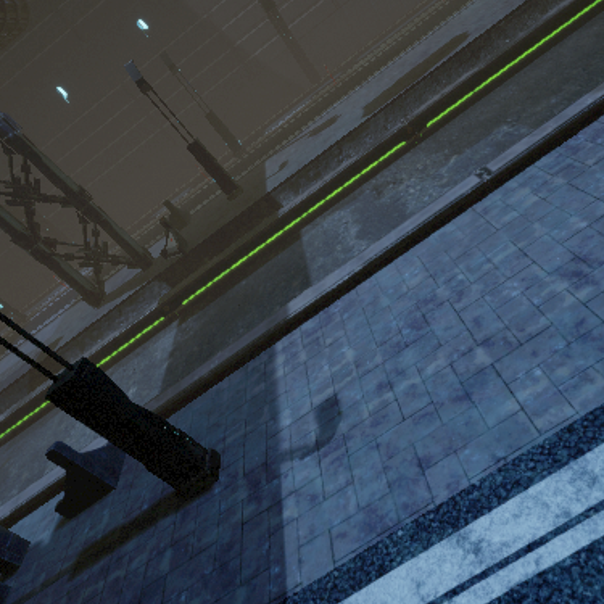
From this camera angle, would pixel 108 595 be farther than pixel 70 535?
No

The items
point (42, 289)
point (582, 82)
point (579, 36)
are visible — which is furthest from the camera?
point (42, 289)

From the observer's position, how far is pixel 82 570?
27.4 ft

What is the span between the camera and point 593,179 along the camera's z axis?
7.06 m

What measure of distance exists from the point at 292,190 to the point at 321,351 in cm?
1101

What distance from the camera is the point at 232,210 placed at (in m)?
20.0

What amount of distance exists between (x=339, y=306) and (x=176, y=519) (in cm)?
421

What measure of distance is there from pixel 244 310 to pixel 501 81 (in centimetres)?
1045

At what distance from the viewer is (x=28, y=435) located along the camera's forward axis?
19.2m

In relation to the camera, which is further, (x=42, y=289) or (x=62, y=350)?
(x=42, y=289)

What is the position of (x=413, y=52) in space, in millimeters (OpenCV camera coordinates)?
(4629, -10100, 20857)

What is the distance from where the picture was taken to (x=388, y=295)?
331 inches

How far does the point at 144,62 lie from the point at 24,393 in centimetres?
1890

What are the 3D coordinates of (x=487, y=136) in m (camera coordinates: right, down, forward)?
(4.96, -4.39, 13.24)

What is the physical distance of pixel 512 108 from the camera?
530 inches

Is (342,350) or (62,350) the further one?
(62,350)

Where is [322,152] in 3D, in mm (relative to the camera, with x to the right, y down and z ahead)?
(854, -5138, 18098)

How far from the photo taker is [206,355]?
47.4ft

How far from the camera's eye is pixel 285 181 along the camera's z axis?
1849 cm

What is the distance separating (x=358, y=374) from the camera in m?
7.37

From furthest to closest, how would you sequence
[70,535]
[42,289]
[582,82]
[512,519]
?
[42,289] > [582,82] > [70,535] > [512,519]

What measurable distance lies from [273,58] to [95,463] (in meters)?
26.3

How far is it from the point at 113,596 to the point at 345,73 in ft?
84.5
